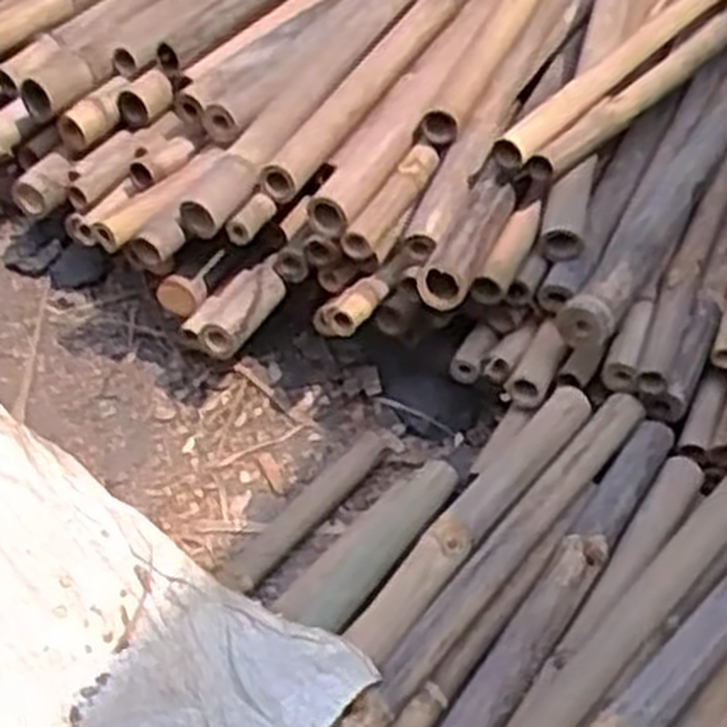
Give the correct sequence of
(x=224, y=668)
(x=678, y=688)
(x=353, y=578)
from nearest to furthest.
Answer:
(x=678, y=688) → (x=224, y=668) → (x=353, y=578)

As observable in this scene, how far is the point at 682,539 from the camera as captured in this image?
71.7cm

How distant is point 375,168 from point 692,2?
346 millimetres

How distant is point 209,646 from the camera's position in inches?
28.51

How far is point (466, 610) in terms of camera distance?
712mm

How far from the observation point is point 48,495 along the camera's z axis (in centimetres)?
84.6

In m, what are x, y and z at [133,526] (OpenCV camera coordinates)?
(-0.180, 0.127, 0.832)

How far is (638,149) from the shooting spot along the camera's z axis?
39.20 inches

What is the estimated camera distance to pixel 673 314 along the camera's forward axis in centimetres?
87.5

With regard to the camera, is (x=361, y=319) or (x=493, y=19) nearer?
(x=361, y=319)

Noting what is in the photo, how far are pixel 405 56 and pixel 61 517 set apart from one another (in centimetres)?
50.5

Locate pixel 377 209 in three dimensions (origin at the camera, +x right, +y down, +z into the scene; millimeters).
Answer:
(9, -120, 886)

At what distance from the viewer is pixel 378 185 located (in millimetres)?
899

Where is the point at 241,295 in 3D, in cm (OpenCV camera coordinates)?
(-10.1, -5.5, 90.2)

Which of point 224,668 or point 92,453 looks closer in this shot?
point 224,668

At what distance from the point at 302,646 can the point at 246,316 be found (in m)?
0.297

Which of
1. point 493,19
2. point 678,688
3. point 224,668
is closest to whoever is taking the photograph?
point 678,688

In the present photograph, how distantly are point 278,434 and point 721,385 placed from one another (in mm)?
356

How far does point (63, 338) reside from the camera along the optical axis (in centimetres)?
100.0

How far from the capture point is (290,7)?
1.066m

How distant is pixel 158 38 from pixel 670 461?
1.971ft

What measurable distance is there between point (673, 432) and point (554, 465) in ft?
0.368

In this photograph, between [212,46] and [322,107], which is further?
[212,46]
